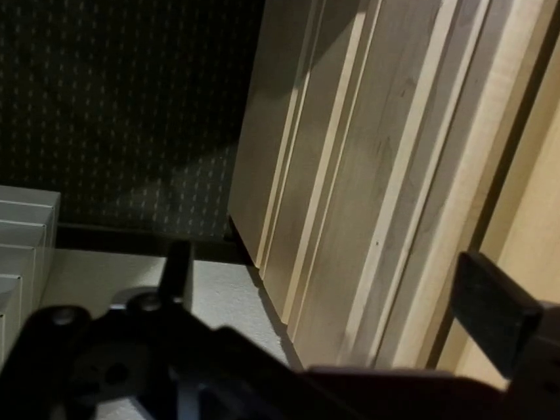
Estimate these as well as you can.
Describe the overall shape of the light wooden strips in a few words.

Long, straight and narrow

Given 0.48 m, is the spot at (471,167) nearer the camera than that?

Yep

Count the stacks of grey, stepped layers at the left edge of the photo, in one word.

One

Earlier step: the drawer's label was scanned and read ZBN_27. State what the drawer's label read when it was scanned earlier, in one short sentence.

The drawer's label read ZBN_27.

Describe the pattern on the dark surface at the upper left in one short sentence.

It has rows of small, light flecks on a dark background.

